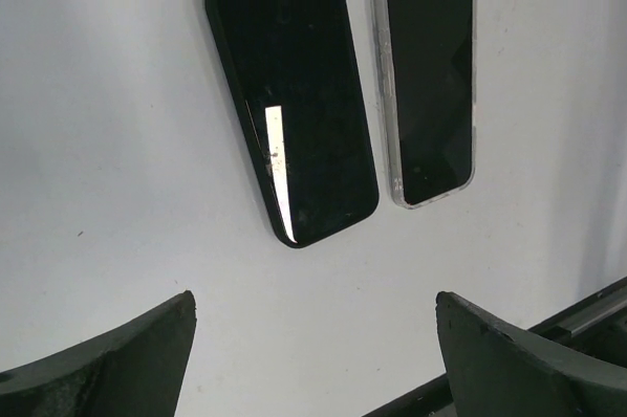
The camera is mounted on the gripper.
Which way must you shift to be aligned with the phone located at (286, 51): left or right? Left.
Along the direction of approach, how far does the phone located at (286, 51) lie ahead of the tips? About 13.8 centimetres.
